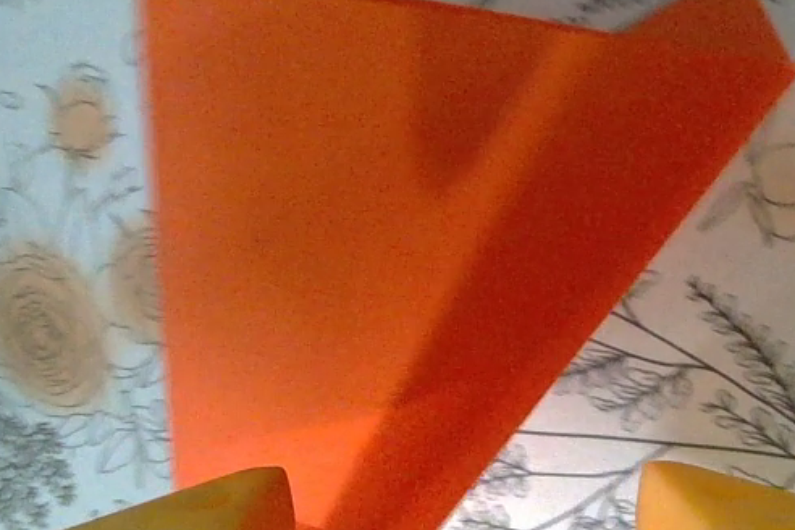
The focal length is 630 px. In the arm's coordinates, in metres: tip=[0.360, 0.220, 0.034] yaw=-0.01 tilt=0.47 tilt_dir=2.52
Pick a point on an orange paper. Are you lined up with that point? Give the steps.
Orange paper: at (412, 193)
Spot straight below the gripper: (507, 439)
Gap right in the image ~ -0.015 m
Gap up in the image ~ 0.044 m
Image right, in the arm's axes = (cos(yaw), sin(yaw)) = (cos(-0.01), sin(-0.01)) = (1.000, -0.010)
Image up, in the arm's axes = (-sin(yaw), cos(yaw)) = (0.010, 1.000)
Move = gap right * image right + gap up * image up = -0.015 * (1.000, -0.010) + 0.044 * (0.010, 1.000) = (-0.015, 0.044) m
Target = tip + move = (0.360, 0.220) + (-0.015, 0.044) = (0.345, 0.264) m
Length of the move = sqrt((-0.015)**2 + 0.044**2) = 0.046 m
Lined up (within 0.02 m)? 0.046 >= 0.02, so no
